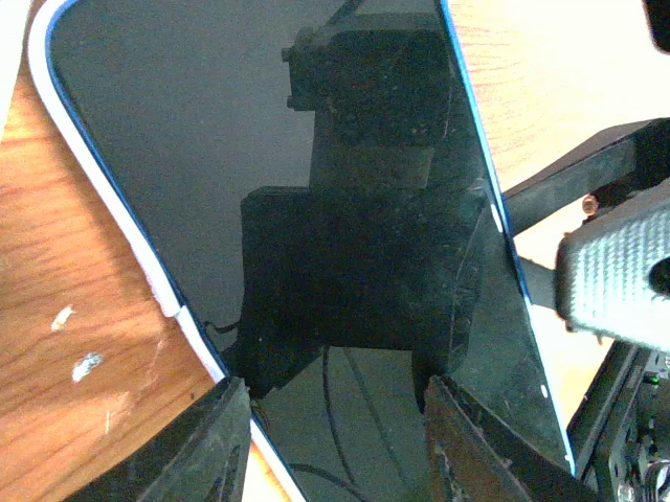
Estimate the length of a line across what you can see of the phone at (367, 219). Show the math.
True span ≈ 8.0 cm
Edge pixels: (148, 279), (497, 184)
Apparent span = √((497 − 148)² + (279 − 184)²) = 362 px
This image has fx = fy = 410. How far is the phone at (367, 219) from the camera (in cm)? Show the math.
Distance = focal length × true span / apparent span = 410 × 8.0 / 362 = 9.1 cm
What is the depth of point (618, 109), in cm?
36.3
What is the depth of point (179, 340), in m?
0.098
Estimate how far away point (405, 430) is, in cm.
10.1
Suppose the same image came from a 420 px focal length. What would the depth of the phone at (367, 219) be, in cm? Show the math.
Distance = focal length × true span / apparent span = 420 × 8.0 / 362 = 9.3 cm
